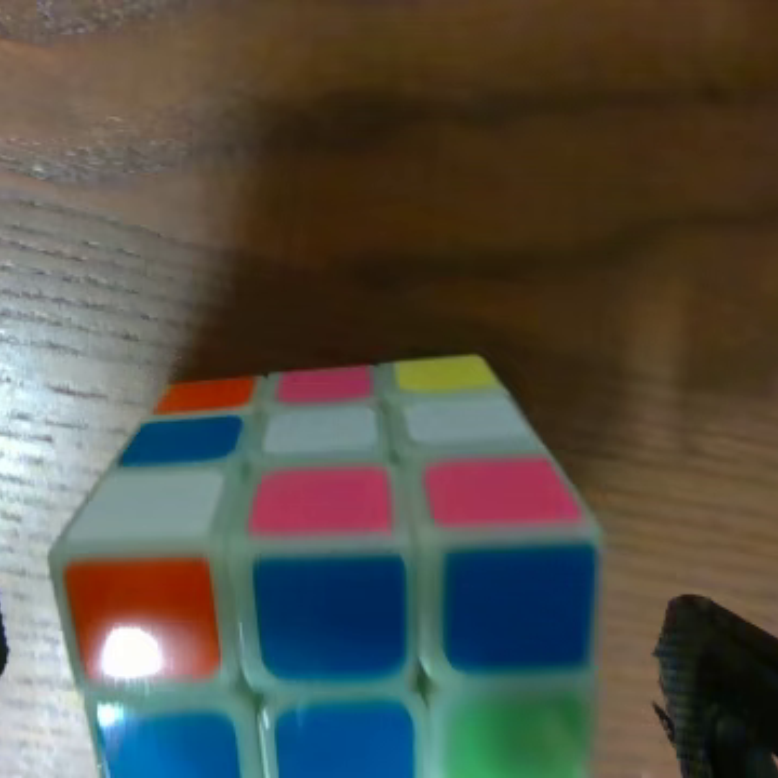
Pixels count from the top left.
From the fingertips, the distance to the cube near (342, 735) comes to 2.1 centimeters.
